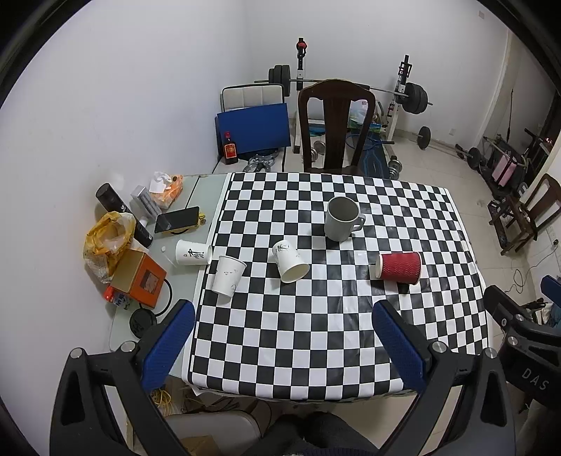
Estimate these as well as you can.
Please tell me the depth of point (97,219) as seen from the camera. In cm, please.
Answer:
About 43.9 cm
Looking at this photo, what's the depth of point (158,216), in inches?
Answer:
About 25.5 in
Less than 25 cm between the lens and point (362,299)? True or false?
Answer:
False
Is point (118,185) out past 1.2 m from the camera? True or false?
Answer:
False
